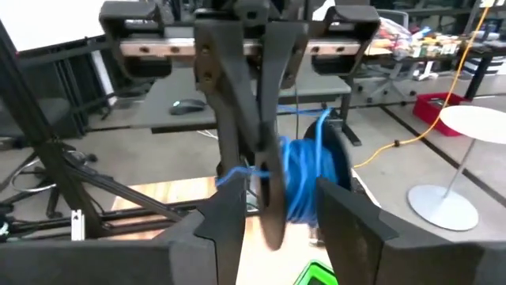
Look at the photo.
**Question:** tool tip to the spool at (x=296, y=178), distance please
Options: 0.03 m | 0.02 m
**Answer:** 0.02 m

